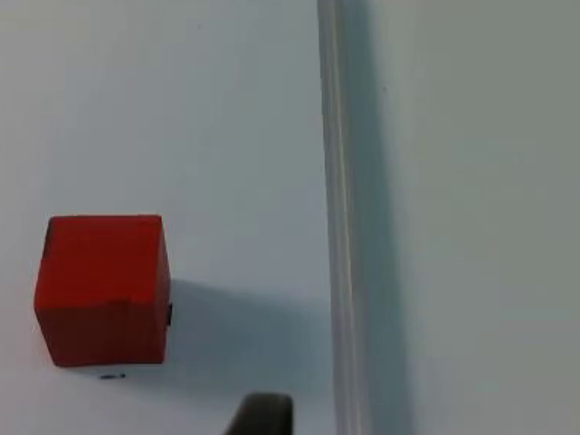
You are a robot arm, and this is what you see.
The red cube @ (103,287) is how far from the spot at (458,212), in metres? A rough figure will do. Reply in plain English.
The distance separating the spot at (458,212) and the red cube @ (103,287) is roughly 0.20 m.
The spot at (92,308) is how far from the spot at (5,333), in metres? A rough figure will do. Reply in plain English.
The distance separating the spot at (5,333) and the spot at (92,308) is roughly 0.07 m.
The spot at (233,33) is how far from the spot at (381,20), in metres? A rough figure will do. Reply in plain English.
The distance separating the spot at (381,20) and the spot at (233,33) is roughly 0.10 m.
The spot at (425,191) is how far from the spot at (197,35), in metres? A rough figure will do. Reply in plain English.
The distance separating the spot at (197,35) and the spot at (425,191) is roughly 0.18 m.
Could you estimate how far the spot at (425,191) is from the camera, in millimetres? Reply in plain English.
From where the picture was taken, the spot at (425,191) is about 501 mm away.
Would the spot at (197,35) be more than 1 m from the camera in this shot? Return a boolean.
false
